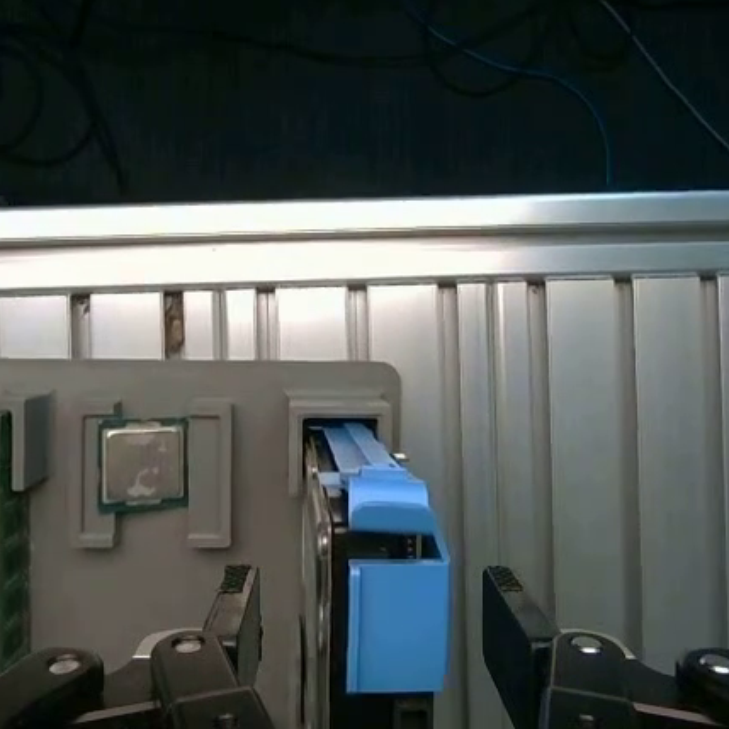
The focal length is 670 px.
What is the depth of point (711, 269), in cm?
30.1
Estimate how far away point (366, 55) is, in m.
1.136
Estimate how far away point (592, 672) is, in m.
0.099
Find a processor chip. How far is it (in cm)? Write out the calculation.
Position in the image: (140, 449)
Endpoints: (142, 420), (142, 508)
Apparent size = 508 − 420 = 88 px
Physical size ≈ 3.6 cm
Distance = focal length × physical size / apparent size = 670 × 3.6 / 88 = 27.4 cm
